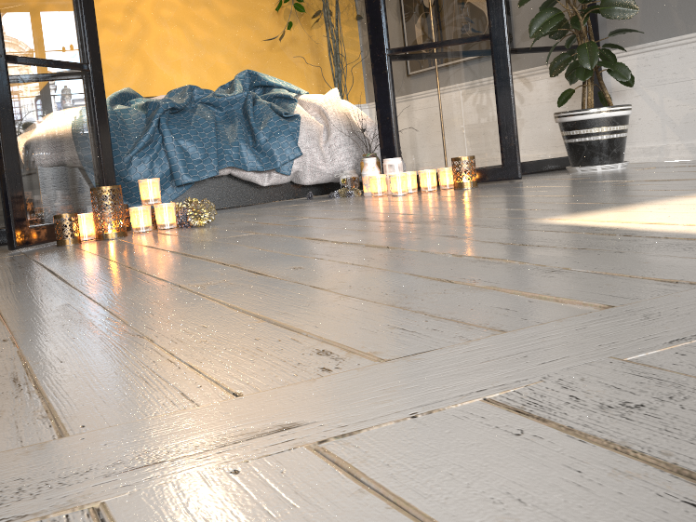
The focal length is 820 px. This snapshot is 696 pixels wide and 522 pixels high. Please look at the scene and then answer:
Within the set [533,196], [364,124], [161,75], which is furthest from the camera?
[161,75]

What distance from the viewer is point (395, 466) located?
57 centimetres

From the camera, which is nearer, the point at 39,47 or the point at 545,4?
the point at 39,47

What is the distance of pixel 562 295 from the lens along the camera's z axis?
109 centimetres

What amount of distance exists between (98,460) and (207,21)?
5.90 meters

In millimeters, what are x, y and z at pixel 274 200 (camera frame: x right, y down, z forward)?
(-373, -309, 4179)

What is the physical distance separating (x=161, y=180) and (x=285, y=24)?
3.03 m

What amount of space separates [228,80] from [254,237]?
4133 millimetres

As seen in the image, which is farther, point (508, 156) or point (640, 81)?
point (640, 81)

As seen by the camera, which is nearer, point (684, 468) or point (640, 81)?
point (684, 468)

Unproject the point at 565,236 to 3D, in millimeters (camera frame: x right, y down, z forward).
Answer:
(438, -50, 1673)

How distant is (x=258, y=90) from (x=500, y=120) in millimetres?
1534

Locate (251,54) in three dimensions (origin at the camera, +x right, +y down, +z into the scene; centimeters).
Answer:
(-75, -161, 631)

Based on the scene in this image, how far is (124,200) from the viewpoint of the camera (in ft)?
12.4

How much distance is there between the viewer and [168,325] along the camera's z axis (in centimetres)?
118

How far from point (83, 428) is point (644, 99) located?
401 centimetres

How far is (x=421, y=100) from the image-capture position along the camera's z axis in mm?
3790

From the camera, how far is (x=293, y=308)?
1.20m

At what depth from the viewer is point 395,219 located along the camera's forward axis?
2.48 metres

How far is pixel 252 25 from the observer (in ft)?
20.7

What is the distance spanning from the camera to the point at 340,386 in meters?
0.78

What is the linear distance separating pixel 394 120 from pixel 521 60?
0.85m

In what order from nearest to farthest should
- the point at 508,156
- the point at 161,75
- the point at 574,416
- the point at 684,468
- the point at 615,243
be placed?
the point at 684,468, the point at 574,416, the point at 615,243, the point at 508,156, the point at 161,75
